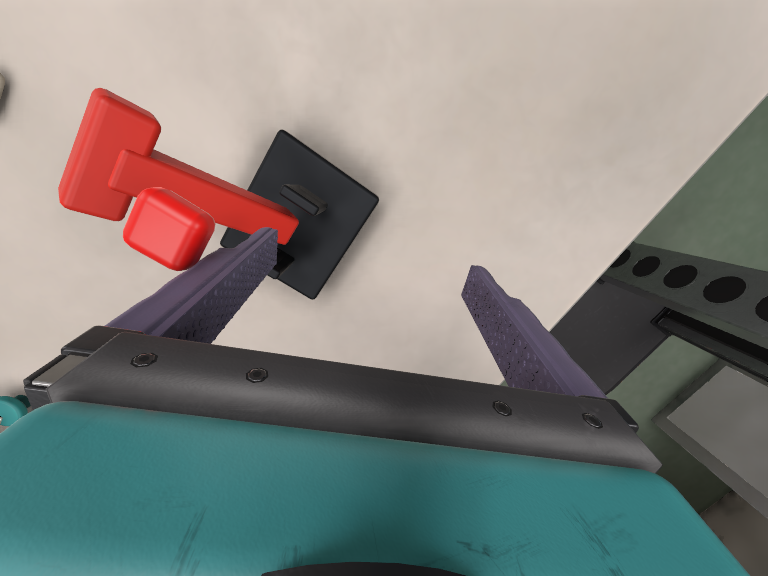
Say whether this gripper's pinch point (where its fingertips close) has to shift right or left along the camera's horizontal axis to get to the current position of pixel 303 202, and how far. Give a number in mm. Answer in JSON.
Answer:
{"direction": "left", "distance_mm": 63}

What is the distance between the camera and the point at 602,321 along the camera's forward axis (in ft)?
3.513

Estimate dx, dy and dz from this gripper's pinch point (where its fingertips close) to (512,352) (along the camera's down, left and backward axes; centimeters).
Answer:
(4.5, -6.5, 6.8)

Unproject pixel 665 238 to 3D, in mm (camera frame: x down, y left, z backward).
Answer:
(-203, -1155, -1263)

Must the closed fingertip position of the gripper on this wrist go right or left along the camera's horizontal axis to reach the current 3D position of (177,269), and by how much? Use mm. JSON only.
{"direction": "left", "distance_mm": 79}

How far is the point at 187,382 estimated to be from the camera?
64 millimetres

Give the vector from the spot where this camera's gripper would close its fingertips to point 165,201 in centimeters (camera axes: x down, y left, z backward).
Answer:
(-1.7, 7.8, 8.8)

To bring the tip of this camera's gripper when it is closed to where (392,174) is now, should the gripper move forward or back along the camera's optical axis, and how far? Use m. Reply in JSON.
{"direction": "forward", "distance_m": 0.145}

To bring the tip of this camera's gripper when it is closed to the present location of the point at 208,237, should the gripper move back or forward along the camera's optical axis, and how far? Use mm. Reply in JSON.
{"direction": "back", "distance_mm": 77}

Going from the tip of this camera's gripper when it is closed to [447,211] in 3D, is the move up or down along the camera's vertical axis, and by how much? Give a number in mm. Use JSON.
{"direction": "up", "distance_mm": 75}

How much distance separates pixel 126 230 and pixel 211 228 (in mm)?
30

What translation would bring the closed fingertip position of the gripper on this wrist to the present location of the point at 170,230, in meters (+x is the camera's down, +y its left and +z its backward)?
(-0.006, 0.077, 0.087)

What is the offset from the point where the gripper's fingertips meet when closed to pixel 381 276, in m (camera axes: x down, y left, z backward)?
(0.002, -0.003, -0.183)

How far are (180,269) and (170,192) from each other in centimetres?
3.1

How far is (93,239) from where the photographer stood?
1.198ft

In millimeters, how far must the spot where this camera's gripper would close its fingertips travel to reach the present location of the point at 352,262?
180

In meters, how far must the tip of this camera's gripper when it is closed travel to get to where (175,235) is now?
0.115

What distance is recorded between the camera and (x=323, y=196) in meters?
0.320

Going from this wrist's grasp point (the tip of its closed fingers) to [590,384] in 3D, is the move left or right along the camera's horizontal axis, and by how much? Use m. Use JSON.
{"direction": "right", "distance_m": 0.080}

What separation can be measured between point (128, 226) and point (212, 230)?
2.9 cm
